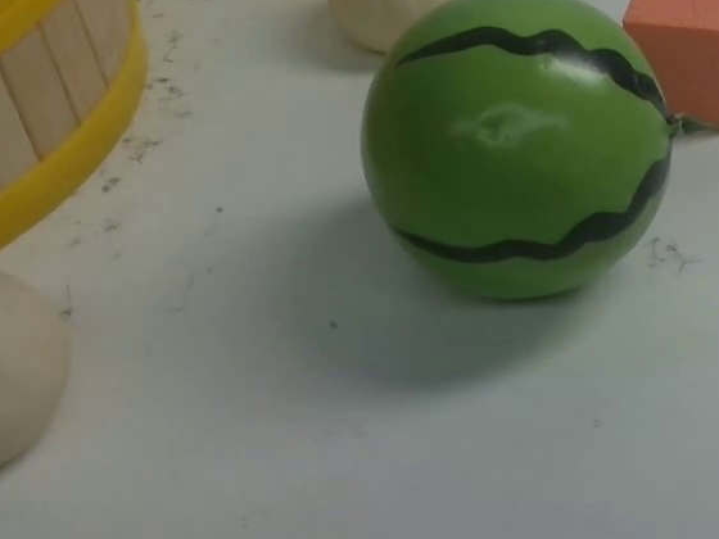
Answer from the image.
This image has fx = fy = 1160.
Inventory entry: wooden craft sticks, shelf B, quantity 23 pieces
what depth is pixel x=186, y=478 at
It's 27.4 cm away.
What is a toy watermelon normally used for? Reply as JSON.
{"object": "toy watermelon", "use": "pretend play or decoration"}
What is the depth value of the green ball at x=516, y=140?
Its depth is about 24.5 cm.
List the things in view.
Toy watermelon, cream rounded objects, yellow-rimmed slatted item, orange block
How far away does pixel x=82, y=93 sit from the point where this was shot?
Roughly 35.0 cm.
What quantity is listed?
23 pieces
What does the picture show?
A toy watermelon sits on a scuffed white surface, with rounded cream-coloured objects, a yellow-rimmed slatted item and an orange block partly in view around it.
